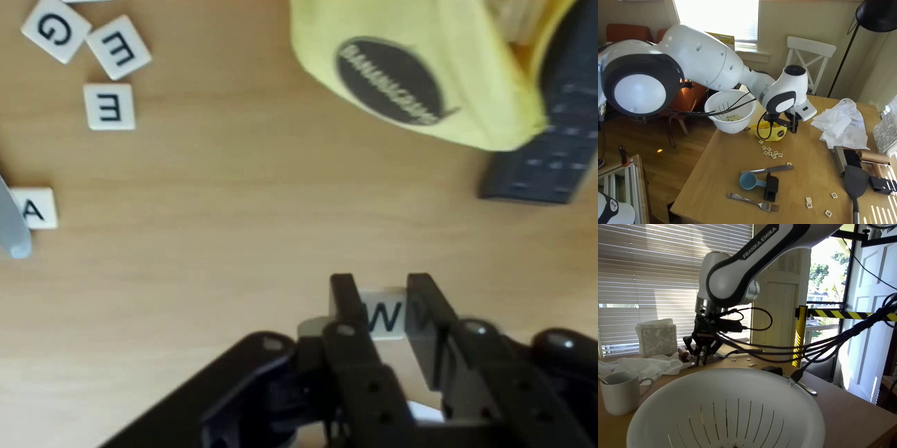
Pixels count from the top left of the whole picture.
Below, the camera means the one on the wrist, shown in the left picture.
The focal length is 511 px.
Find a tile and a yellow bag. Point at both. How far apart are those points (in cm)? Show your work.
Tile: pixel (40, 212), depth ~ 22.8 cm
Yellow bag: pixel (463, 61), depth ~ 18.5 cm
Difference across the image ~ 18.2 cm
Depth difference = 22.8 - 18.5 = 4.3 cm
Straight-line distance = sqrt(difference across the image**2 + depth difference**2) = sqrt(18.2**2 + 4.3**2) = 18.7 cm
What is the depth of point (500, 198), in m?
0.260
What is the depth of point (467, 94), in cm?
19.5
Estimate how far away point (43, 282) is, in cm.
25.1
